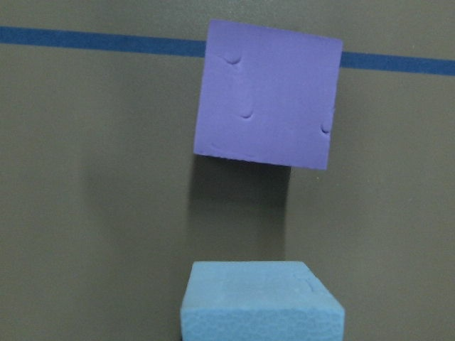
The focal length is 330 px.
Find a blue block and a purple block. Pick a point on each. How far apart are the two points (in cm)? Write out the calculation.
Blue block: pixel (236, 301), depth ~ 12.4 cm
Purple block: pixel (269, 90), depth ~ 14.7 cm
Offset in the image plane ~ 8.6 cm
Depth offset = 14.7 - 12.4 = 2.3 cm
Total distance = sqrt(offset in the image plane**2 + depth offset**2) = sqrt(8.6**2 + 2.3**2) = 8.9 cm
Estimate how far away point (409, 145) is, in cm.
21.5
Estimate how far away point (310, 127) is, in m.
0.148
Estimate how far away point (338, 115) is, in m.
0.211
